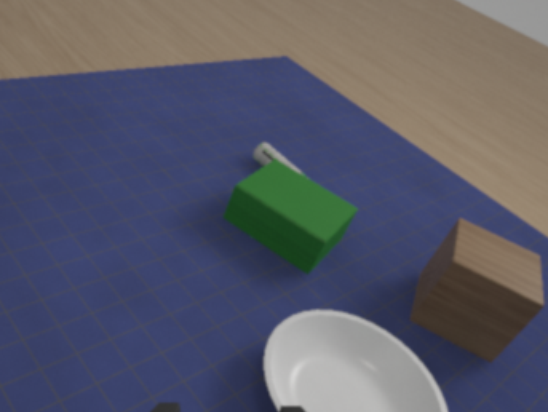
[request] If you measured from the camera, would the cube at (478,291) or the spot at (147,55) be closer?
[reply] cube at (478,291)
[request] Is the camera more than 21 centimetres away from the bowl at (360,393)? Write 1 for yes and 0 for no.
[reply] 1
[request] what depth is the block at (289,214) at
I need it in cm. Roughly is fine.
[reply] 32
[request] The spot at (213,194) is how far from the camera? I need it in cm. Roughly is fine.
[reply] 36
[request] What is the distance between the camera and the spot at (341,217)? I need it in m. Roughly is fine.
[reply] 0.34
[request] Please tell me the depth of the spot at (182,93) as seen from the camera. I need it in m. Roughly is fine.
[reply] 0.46
